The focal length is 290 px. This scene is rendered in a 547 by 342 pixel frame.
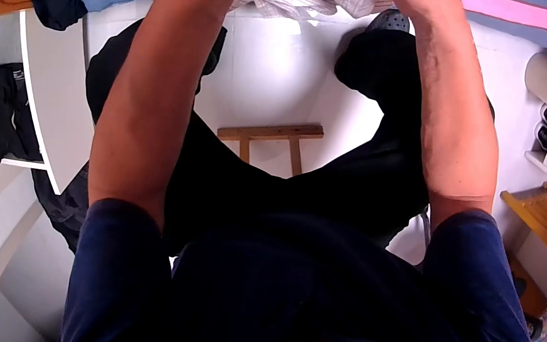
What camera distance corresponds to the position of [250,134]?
833 mm

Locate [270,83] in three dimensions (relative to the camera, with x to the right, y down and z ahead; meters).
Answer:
(-0.010, -0.244, 0.792)

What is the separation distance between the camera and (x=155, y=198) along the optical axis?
10.71 inches

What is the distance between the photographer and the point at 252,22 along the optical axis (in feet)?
2.266

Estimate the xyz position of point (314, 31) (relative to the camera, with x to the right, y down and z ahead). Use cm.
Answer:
(10.7, -36.8, 71.1)

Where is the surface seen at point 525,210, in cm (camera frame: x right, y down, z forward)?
(113.9, 24.3, 97.2)

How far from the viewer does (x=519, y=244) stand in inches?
49.97

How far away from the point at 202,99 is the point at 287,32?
30.8cm

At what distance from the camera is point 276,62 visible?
758mm

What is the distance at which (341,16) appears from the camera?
0.678 metres

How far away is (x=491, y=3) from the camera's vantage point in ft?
1.174

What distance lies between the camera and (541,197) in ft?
3.271

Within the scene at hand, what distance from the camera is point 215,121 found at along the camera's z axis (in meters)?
0.841
